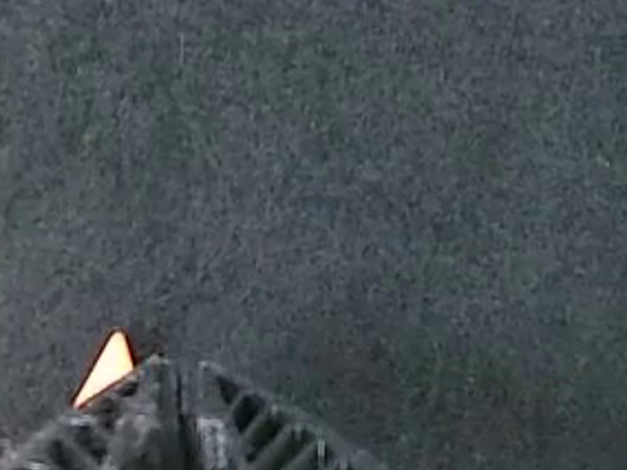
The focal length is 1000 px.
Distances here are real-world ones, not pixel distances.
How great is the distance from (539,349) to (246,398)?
0.058 metres

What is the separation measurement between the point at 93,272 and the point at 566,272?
76 millimetres

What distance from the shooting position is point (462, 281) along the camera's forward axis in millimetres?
162

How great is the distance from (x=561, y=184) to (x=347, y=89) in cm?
3.9

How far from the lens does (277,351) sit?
156mm

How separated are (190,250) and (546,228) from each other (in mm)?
58

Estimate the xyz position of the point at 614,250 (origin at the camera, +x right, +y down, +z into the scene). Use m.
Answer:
(0.049, 0.003, 0.167)

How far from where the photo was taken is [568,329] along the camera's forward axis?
163mm

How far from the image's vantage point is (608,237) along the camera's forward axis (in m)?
0.167

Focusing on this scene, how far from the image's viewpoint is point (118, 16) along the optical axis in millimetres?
164

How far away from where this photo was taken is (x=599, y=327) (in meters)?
0.164

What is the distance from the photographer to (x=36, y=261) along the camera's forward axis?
0.154m

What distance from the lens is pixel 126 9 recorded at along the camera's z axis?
164 mm

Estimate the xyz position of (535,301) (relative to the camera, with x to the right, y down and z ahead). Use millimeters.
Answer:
(36, 11, 163)

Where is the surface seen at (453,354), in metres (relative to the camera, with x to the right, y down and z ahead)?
(0.022, 0.019, 0.160)

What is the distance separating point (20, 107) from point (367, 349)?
67 millimetres

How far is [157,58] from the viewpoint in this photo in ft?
0.535

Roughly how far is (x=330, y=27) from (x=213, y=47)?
0.020 m
